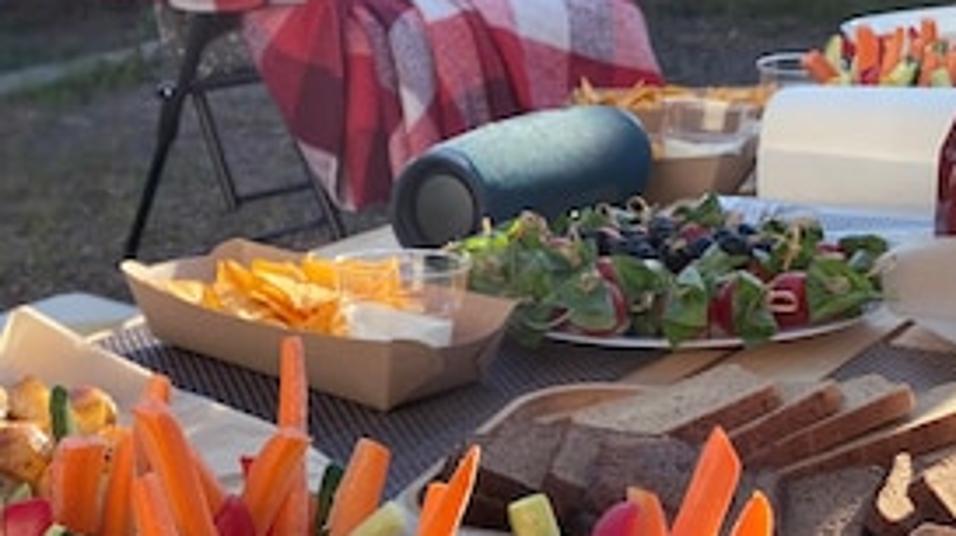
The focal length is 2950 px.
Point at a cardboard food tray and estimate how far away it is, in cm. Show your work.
Location: (320, 348)
Endpoints: (134, 299), (485, 369)
Span in the image = √((485 − 134)² + (369 − 299)²) = 358 px
True span ≈ 19.9 cm
Distance from the camera = focal length × true span / span in the image = 2950 × 19.9 / 358 = 164.0 cm
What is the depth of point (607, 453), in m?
1.35
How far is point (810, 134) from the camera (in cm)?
197.4
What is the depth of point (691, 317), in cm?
166.9
